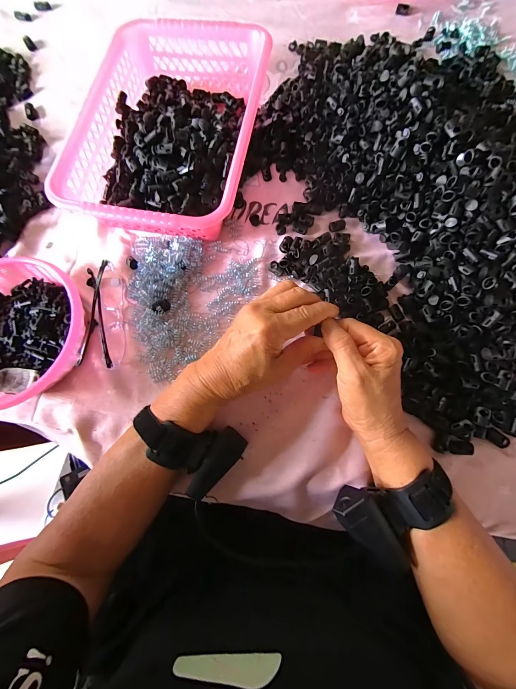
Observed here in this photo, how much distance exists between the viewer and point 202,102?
1.297 ft

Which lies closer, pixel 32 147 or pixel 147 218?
pixel 147 218

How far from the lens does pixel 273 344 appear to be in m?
0.232

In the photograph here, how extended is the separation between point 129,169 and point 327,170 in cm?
25.4

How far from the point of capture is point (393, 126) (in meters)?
0.308

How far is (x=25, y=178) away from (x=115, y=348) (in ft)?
0.983

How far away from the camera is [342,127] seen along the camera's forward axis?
34.6 cm

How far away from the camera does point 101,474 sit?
0.255m

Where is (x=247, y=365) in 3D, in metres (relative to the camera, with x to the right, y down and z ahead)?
(-0.009, 0.018, 0.240)

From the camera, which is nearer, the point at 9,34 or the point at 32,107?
the point at 32,107

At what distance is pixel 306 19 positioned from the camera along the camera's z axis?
1.453 feet

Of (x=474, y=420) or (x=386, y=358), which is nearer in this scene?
(x=386, y=358)

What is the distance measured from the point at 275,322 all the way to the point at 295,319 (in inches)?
0.75

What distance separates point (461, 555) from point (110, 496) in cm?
29.2

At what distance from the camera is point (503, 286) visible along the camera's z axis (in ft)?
0.937

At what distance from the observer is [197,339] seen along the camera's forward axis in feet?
1.086

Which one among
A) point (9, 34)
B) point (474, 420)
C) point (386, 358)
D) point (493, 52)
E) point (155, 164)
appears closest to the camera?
point (386, 358)

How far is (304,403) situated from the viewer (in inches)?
11.90

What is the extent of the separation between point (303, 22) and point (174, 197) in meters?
0.420

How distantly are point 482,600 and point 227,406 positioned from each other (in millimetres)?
259

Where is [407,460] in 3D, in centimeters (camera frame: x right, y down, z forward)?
(12.7, 9.8, 23.5)

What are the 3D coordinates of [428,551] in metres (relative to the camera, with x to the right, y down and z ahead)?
(0.140, 0.170, 0.231)

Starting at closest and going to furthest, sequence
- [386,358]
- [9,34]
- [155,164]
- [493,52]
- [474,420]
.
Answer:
[386,358], [474,420], [155,164], [493,52], [9,34]
